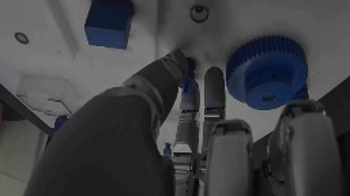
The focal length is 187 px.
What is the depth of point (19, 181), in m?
1.65
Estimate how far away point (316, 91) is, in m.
0.13
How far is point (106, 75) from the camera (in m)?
0.17
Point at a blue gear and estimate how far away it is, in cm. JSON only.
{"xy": [267, 72], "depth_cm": 10.9}
